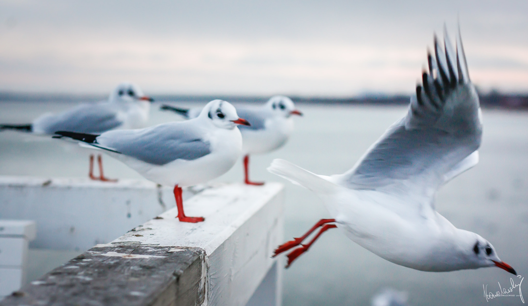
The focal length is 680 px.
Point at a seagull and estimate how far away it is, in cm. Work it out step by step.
Location: (409, 178)
Edges: (369, 248), (460, 35)
Apparent size = √((460 − 369)² + (248 − 35)²) = 232 px
Actual size ≈ 34.0 cm
Depth = focal length × actual size / apparent size = 680 × 34.0 / 232 = 99.7 cm
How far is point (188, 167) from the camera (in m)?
1.172
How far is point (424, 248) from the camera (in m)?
0.974
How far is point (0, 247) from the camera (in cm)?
137.3
